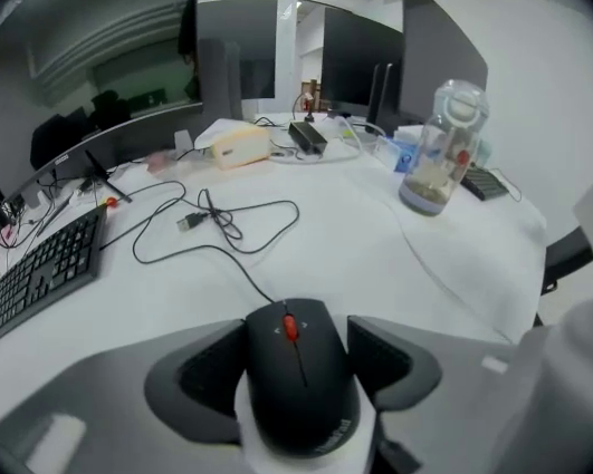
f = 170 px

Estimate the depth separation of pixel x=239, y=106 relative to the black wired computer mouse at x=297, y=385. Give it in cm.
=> approximately 27.0 cm
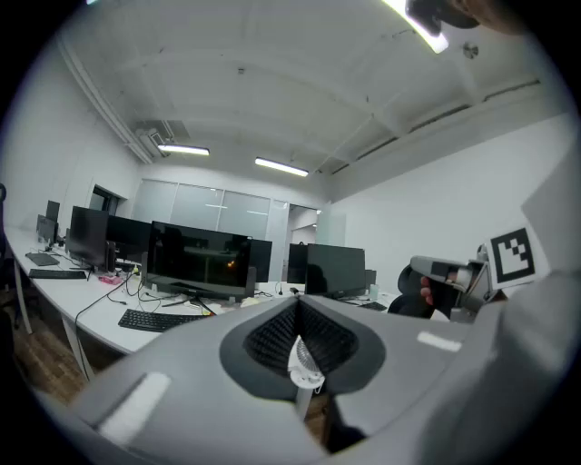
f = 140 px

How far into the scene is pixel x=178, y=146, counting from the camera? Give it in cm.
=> approximately 195.3 cm
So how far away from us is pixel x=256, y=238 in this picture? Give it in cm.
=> approximately 316.8 cm
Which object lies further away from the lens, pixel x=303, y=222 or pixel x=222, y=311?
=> pixel x=303, y=222
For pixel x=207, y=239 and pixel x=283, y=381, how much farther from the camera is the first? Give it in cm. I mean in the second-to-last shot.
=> approximately 8.6 cm
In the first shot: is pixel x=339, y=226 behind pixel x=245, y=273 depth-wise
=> yes
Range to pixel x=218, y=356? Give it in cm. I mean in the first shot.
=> approximately 7.2 cm
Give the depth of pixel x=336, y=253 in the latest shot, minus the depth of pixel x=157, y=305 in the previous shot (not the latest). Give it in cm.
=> 90.3 cm
